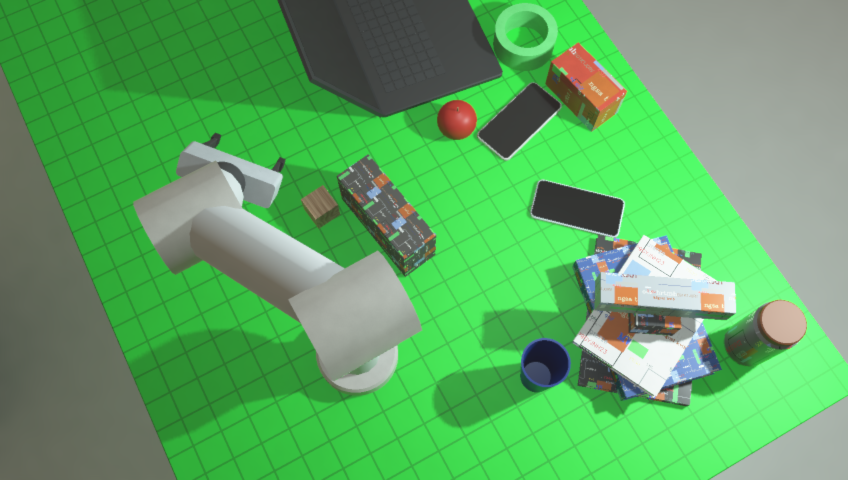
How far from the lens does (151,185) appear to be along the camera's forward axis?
137.4 centimetres

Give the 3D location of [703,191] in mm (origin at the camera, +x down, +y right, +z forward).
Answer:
(-81, 468, 1371)

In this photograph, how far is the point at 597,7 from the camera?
7.689 feet

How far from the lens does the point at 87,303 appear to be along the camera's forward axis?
80.36 inches

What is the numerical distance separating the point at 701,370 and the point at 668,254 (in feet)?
0.596

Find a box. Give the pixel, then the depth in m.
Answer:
(387, 215), 1.255 m

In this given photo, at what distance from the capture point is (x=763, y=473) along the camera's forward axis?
1902 millimetres

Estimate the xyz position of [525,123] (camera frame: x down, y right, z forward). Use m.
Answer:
(-0.200, 0.174, 1.406)

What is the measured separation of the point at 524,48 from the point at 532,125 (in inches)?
5.28

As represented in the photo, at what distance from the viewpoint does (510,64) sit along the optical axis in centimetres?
144.3

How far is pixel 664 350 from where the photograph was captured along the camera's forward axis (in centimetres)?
121.5

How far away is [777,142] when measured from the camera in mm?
2196

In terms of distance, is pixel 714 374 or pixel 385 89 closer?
pixel 714 374

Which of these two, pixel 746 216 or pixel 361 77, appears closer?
pixel 361 77

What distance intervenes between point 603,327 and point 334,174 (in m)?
0.508

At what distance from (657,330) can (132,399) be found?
1311 mm

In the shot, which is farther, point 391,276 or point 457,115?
point 457,115

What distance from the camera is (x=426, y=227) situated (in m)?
1.248

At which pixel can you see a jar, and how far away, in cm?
(765, 333), 113.9 cm
